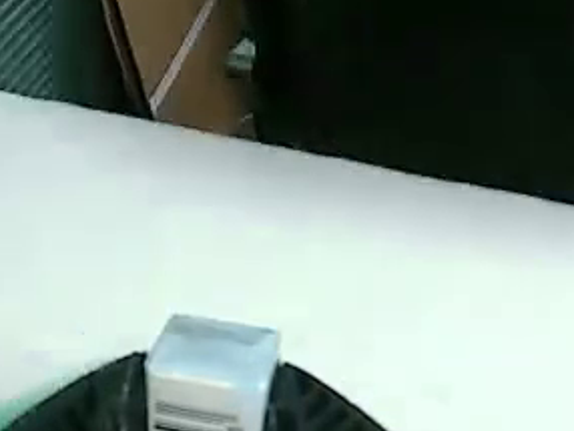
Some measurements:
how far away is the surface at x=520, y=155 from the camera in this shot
About 715 mm.
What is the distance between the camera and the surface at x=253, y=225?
It's about 575 mm away.
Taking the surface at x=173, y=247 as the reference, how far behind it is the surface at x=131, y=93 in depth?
Looks like 823 mm.
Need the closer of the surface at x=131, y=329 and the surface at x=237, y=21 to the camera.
The nearer one is the surface at x=131, y=329.
